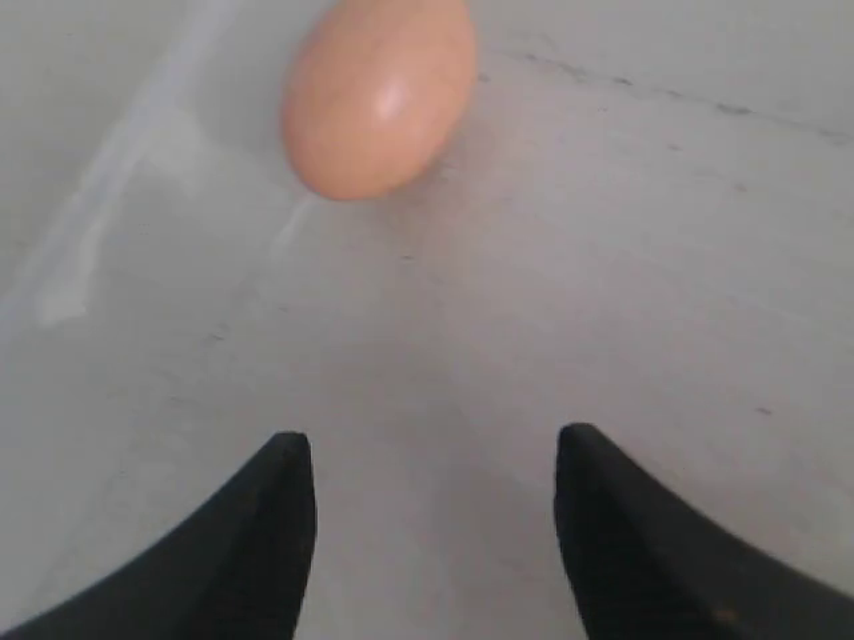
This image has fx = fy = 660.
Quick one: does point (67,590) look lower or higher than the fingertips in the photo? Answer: Lower
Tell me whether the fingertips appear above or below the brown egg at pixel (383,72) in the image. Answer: Below
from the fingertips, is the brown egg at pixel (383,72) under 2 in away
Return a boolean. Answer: False
